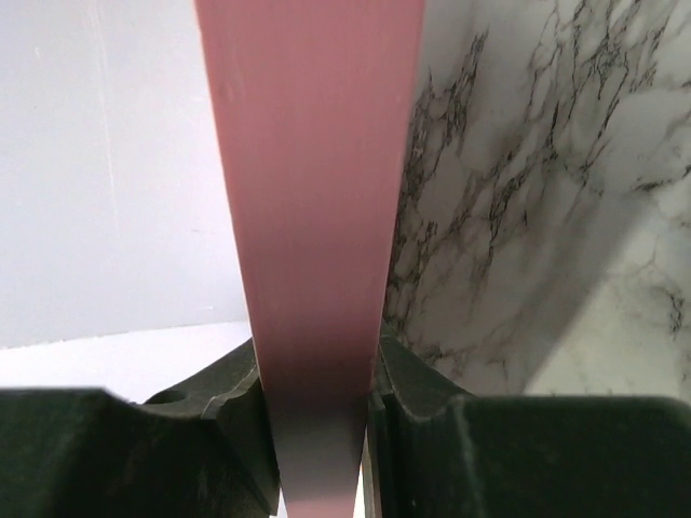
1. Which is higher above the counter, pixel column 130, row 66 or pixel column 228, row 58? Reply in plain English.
The one that's higher is pixel column 130, row 66.
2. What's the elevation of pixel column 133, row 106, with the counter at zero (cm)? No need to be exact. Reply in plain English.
Measured up from the counter, pixel column 133, row 106 is at 20 cm.
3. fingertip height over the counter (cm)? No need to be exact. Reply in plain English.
To bring its tips level with the counter, the hand must descend 12 cm.
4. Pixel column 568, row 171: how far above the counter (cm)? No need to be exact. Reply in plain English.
Relative to the counter, the height of pixel column 568, row 171 is 0 cm.
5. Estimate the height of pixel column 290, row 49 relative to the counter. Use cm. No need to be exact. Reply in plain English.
Pixel column 290, row 49 is 16 cm above the counter.
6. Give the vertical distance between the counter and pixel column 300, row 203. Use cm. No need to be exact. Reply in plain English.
Pixel column 300, row 203 is 16 cm above the counter.
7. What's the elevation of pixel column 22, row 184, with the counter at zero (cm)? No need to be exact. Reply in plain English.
Pixel column 22, row 184 is 34 cm above the counter.
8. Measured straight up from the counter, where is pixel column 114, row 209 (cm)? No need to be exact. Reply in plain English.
Pixel column 114, row 209 is 24 cm above the counter.
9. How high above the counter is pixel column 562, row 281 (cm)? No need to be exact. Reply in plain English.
Relative to the counter, the height of pixel column 562, row 281 is 0 cm.
